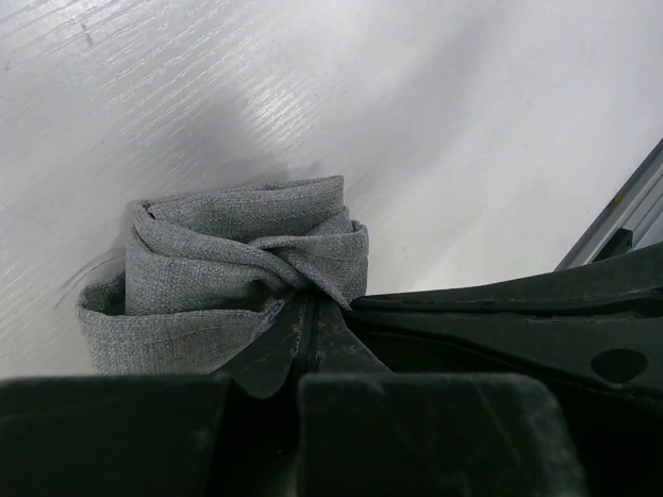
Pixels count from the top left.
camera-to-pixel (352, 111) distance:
169 mm
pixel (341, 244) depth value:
139 mm
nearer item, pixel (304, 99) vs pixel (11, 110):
pixel (11, 110)
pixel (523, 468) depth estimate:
29 mm
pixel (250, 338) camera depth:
132 mm
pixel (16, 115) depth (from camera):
106 mm
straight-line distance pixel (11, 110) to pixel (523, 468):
132 mm
